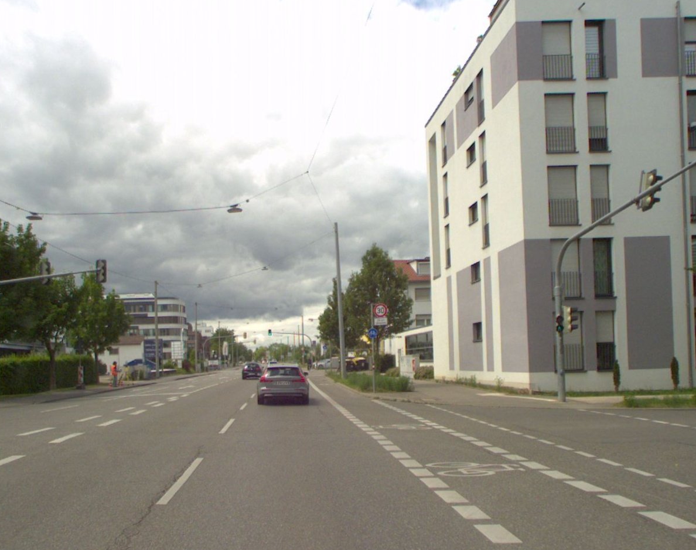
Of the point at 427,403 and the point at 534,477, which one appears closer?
the point at 534,477

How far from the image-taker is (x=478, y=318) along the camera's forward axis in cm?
2840

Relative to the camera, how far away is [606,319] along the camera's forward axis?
940 inches

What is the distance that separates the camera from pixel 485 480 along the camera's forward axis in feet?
22.8

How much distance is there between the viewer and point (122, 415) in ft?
49.6

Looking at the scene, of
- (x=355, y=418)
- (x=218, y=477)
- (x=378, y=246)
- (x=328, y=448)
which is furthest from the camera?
(x=378, y=246)

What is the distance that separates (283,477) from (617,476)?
417 cm

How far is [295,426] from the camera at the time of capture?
41.2 ft

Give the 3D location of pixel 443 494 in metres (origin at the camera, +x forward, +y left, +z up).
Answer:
(6.14, -1.03, -2.37)

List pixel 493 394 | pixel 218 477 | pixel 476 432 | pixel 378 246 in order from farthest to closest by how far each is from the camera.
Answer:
1. pixel 378 246
2. pixel 493 394
3. pixel 476 432
4. pixel 218 477

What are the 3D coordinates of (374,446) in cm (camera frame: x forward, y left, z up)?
(977, -42, -296)

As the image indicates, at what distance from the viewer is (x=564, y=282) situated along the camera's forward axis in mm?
20527

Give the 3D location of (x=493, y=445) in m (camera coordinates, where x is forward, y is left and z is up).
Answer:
(9.79, -2.43, -2.89)

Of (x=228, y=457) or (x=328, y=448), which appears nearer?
(x=228, y=457)

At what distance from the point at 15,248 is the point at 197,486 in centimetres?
2591

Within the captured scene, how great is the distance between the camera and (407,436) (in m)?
10.8

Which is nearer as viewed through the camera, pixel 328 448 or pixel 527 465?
pixel 527 465

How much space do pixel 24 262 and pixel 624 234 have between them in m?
27.3

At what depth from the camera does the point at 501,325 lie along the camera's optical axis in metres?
25.7

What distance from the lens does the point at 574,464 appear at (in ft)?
26.5

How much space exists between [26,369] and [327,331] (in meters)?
23.5

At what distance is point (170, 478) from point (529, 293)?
18.9m

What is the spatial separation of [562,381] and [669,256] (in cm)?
644
